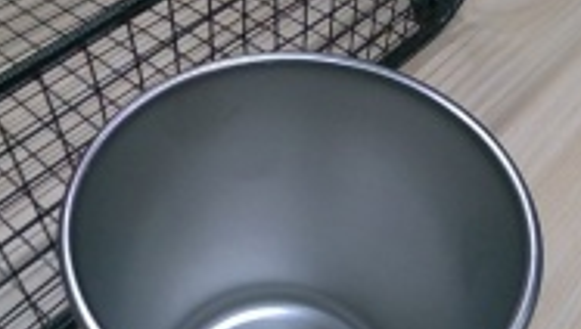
Distance from point (517, 29) to the upright steel mug at (293, 305)? Roughly is fine.
0.19 metres
Distance from point (417, 66) to point (489, 287)? Roughly is fine.
0.19 metres
Distance from point (433, 69) to point (48, 225)? Roughly is fine.
0.18 metres
Distance from point (209, 100) to point (389, 212)? Roughly is fine.
0.05 metres
Is the upright steel mug at (293, 305) nearer to the camera than point (417, 66), or the other way round?
the upright steel mug at (293, 305)
From where this photo was taken, how far away is point (389, 212)? Roughly is fine.
0.17 metres
